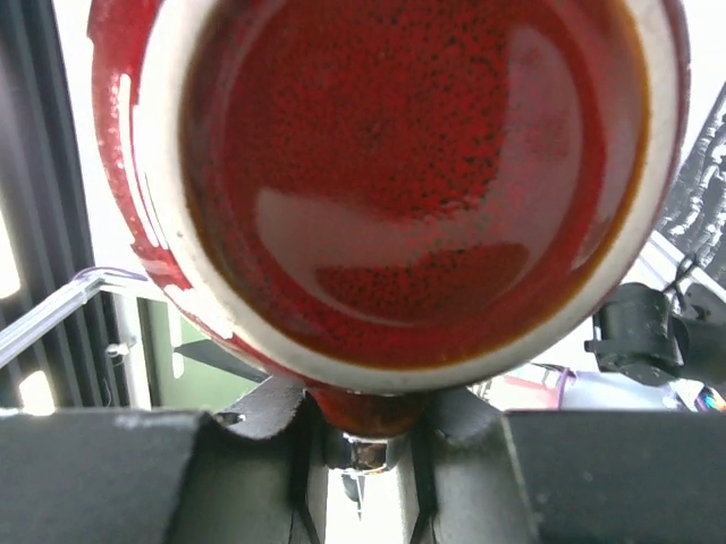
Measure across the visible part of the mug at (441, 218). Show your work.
Physical span: about 8.8 cm
Edges: (125, 218), (655, 218)
Span in the image = 655 - 125 = 530 px
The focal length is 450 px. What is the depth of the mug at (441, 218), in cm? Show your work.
Distance = focal length * physical span / span in the image = 450 * 8.8 / 530 = 7.5 cm
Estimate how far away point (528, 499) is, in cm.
3.0
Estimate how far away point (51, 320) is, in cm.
78.2
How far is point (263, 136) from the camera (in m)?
0.068
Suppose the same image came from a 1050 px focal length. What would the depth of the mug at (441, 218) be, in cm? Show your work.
Distance = focal length * physical span / span in the image = 1050 * 8.8 / 530 = 17.4 cm
